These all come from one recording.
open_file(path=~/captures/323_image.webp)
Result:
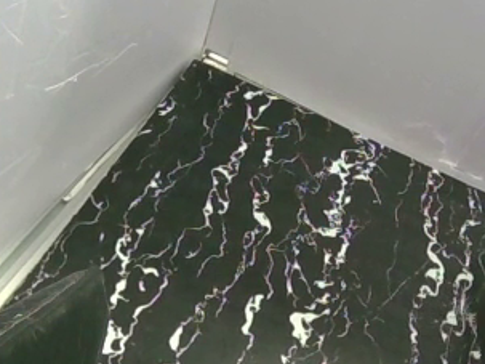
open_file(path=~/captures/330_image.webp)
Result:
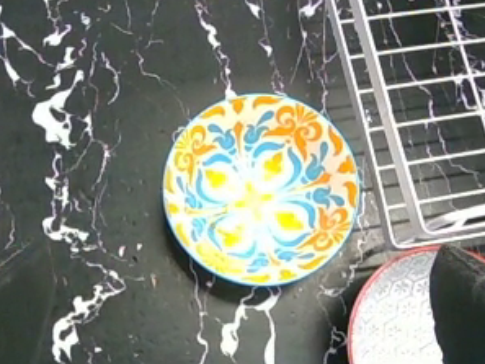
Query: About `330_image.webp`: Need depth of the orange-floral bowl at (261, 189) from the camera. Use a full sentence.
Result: From the lens, the orange-floral bowl at (261, 189) is about 437 mm away.
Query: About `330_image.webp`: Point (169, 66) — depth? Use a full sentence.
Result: The camera sees point (169, 66) at a depth of 464 mm.
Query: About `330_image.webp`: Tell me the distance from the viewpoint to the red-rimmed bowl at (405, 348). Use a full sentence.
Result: The red-rimmed bowl at (405, 348) appears at a camera distance of 418 mm.
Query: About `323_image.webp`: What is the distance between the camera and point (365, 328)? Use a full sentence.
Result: Along the camera's viewing axis, point (365, 328) is 653 mm out.
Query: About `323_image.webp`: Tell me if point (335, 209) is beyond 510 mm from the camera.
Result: Yep.
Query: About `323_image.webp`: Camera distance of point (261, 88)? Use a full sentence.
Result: Point (261, 88) appears at a camera distance of 908 mm.
